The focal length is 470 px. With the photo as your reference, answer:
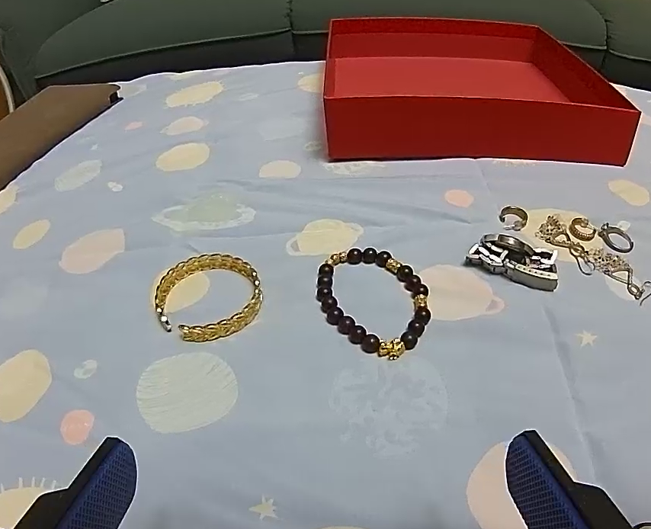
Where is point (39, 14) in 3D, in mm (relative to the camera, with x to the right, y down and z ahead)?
(-786, -722, 1005)

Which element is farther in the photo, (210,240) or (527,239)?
(210,240)

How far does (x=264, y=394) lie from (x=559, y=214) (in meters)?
0.212

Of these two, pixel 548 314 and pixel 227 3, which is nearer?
pixel 548 314

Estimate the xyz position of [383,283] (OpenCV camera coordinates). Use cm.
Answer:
(3.0, 1.0, 24.3)

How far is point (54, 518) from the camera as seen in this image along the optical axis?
0.072m

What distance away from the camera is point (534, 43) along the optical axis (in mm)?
466

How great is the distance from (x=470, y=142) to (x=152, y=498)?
0.292 m

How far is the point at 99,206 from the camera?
32.6 centimetres

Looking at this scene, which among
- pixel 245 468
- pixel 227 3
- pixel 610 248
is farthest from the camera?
pixel 227 3

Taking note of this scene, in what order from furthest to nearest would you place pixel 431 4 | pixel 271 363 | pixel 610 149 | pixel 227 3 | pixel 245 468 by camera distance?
pixel 227 3
pixel 431 4
pixel 610 149
pixel 271 363
pixel 245 468

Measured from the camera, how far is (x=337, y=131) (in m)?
0.316

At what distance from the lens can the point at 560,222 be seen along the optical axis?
0.271 m

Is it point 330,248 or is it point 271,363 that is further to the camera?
point 330,248

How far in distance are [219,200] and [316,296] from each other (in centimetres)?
11.6

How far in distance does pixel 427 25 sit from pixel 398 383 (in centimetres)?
42.6

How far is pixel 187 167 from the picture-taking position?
35.0cm

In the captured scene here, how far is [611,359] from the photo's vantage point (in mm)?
195

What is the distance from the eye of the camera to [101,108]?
47.1 cm

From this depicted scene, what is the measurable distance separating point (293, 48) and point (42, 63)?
676mm

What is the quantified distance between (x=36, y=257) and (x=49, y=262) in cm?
1.9

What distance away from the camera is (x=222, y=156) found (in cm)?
35.7

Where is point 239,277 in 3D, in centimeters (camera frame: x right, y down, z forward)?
(-4.7, 0.7, 25.5)
